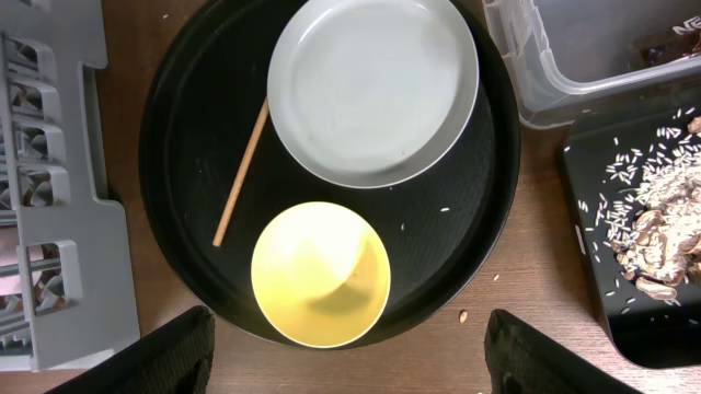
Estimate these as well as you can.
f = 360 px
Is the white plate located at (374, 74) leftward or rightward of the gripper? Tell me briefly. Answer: Right for the white plate.
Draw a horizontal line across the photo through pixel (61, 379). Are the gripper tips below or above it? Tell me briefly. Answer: The gripper tips appear above pixel (61, 379) in the photo.
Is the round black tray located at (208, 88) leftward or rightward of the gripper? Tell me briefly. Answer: Left for the round black tray.
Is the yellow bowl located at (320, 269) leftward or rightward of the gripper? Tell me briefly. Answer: Left for the yellow bowl.
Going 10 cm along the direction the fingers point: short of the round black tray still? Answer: yes
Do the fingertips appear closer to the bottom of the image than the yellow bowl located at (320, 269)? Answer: Yes.
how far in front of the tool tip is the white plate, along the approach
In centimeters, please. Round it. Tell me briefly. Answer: About 27 cm along the axis.
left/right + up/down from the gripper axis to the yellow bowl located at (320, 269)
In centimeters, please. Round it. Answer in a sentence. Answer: Go 3 cm left and 13 cm down.
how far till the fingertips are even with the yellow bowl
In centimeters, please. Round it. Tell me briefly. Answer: Around 20 cm forward.
